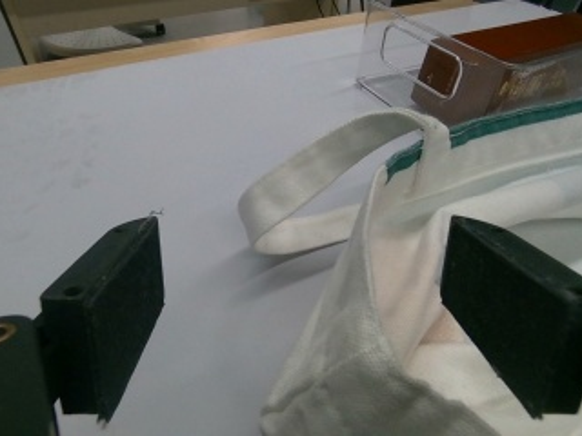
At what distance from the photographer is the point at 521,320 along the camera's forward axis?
7.8cm

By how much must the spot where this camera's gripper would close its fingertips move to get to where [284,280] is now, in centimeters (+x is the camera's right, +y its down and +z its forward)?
(-0.5, 2.7, 10.3)

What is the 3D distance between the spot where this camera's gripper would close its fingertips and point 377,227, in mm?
75

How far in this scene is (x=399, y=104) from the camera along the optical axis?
0.36m

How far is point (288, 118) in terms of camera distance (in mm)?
338

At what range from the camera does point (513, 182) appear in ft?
0.71

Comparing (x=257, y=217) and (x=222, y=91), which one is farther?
(x=222, y=91)

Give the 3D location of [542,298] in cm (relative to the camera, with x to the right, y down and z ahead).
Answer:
(4.4, 1.4, 7.3)

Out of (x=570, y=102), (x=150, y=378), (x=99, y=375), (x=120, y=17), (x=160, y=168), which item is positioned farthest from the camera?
(x=120, y=17)

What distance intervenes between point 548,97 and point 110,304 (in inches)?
13.13

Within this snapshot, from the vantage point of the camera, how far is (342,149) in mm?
190

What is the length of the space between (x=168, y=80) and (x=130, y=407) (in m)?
0.31

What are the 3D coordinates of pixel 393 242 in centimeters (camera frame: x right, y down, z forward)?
(4.7, 1.1, 18.6)

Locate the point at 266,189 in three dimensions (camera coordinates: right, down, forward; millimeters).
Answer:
(-12, -14, 192)

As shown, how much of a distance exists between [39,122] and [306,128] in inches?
8.81

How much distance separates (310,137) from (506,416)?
0.23m

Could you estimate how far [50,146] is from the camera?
292mm

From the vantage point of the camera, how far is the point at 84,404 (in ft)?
0.21

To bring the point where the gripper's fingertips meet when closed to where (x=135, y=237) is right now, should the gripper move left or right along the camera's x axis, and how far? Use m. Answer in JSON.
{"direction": "left", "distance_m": 0.035}

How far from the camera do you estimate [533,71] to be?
0.882 ft

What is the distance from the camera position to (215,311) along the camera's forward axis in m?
0.20

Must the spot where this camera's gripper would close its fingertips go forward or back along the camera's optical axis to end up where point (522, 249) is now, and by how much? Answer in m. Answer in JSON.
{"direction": "back", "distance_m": 0.029}

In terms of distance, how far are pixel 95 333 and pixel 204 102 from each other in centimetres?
31.6

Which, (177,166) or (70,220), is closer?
(70,220)

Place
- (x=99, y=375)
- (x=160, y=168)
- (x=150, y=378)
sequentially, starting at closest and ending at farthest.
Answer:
(x=99, y=375) → (x=150, y=378) → (x=160, y=168)

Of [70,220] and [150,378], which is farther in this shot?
[70,220]

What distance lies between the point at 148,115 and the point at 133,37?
5.361 ft
